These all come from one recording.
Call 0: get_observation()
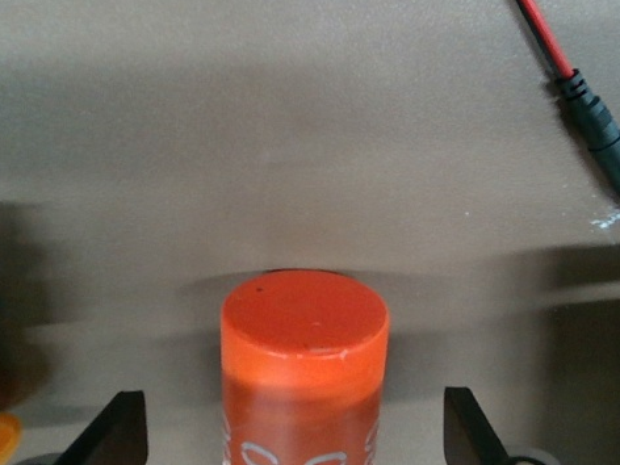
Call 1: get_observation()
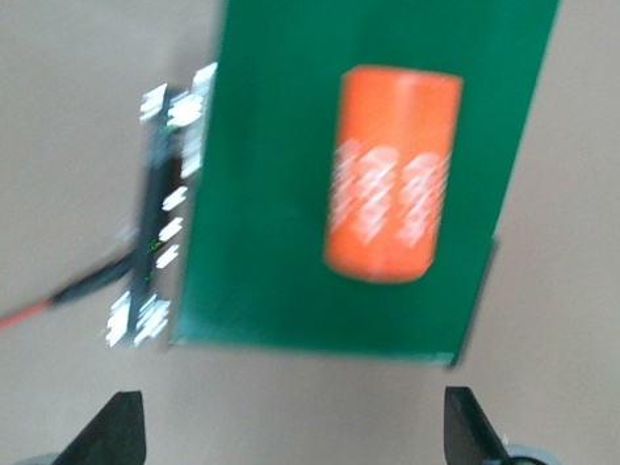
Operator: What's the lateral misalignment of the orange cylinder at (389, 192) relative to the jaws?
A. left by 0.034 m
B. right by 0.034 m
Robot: B. right by 0.034 m
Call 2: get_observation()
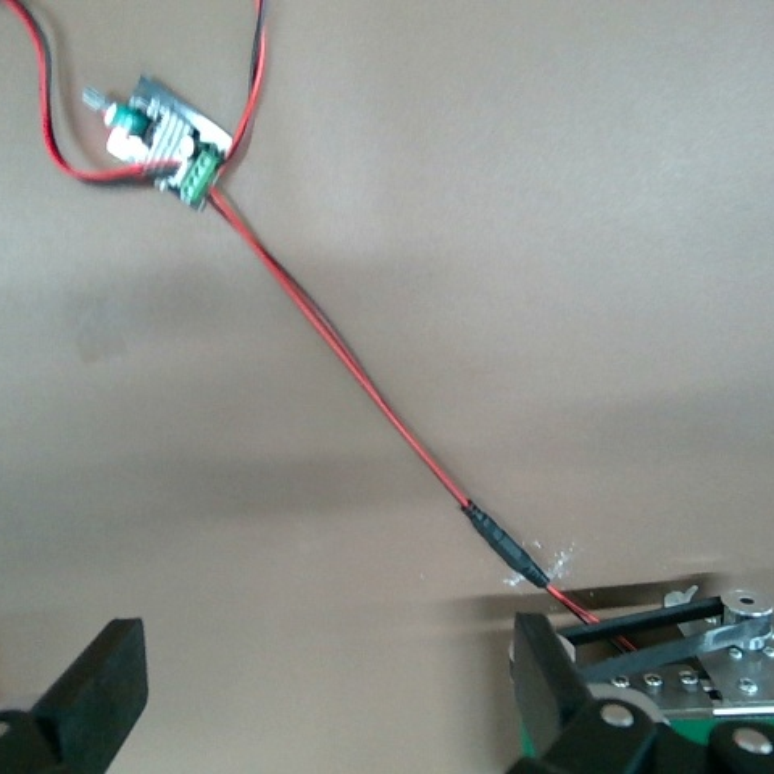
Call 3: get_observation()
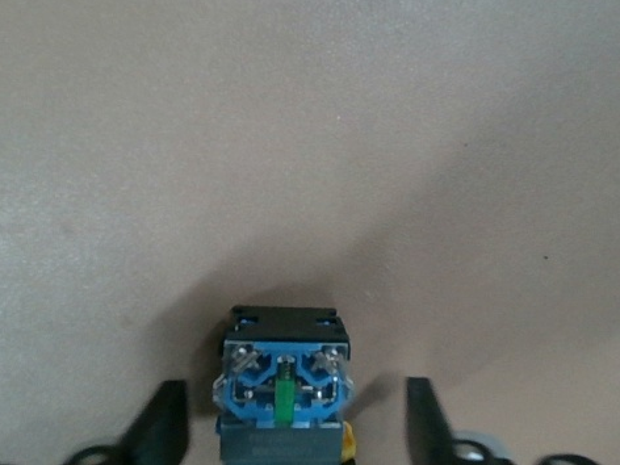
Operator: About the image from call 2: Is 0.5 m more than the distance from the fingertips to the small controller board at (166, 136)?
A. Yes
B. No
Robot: A. Yes
